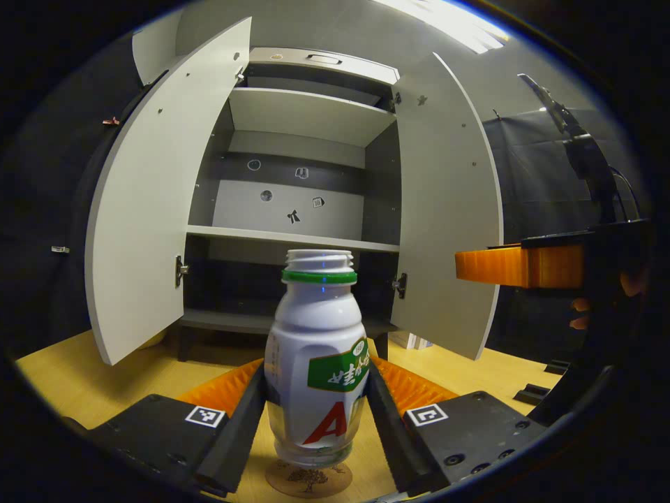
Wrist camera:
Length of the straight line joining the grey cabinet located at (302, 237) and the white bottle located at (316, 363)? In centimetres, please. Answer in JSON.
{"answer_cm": 35.3}
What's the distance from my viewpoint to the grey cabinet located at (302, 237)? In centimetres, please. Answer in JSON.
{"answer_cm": 42.8}
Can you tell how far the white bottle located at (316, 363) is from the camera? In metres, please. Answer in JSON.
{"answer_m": 0.091}
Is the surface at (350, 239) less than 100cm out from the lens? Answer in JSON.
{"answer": true}
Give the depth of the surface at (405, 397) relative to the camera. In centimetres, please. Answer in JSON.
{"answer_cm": 8.0}
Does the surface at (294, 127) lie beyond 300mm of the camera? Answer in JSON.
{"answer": true}
